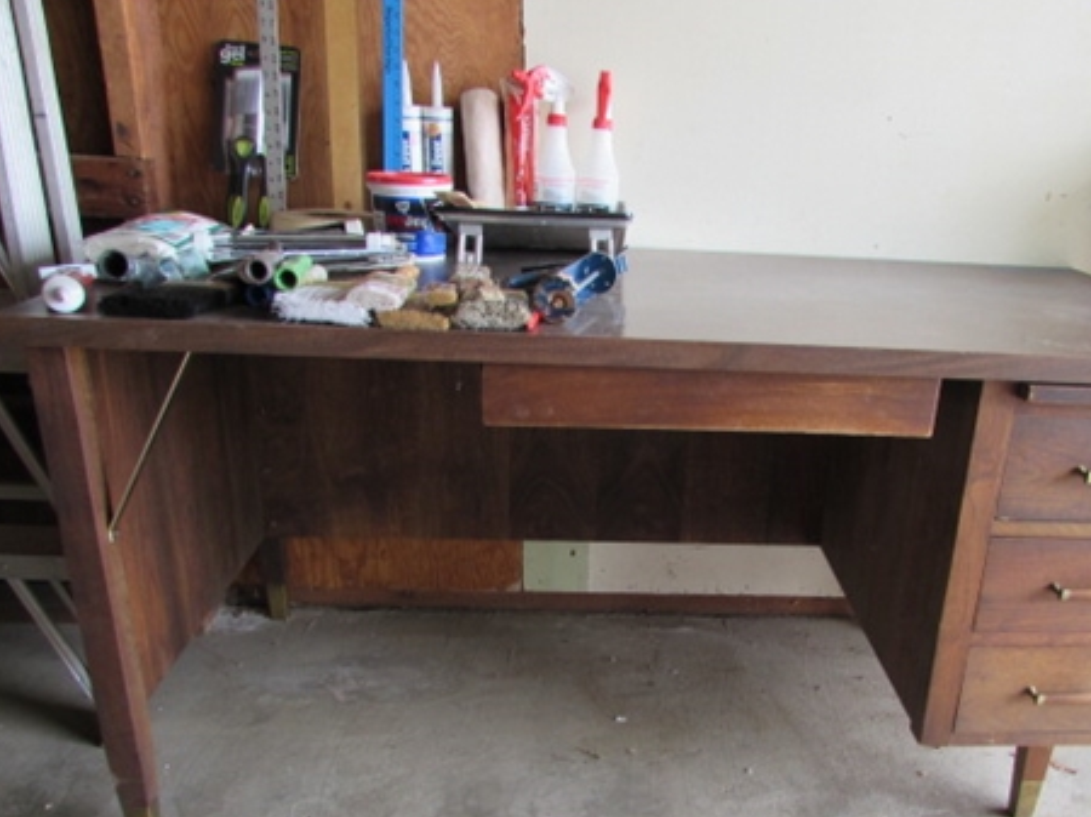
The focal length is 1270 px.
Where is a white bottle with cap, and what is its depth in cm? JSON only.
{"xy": [600, 156], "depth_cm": 220.0}
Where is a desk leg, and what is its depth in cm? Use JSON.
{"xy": [98, 578], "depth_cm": 175.3}
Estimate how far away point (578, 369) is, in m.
1.62
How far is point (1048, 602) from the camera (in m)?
1.81
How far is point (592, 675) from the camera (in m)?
2.49
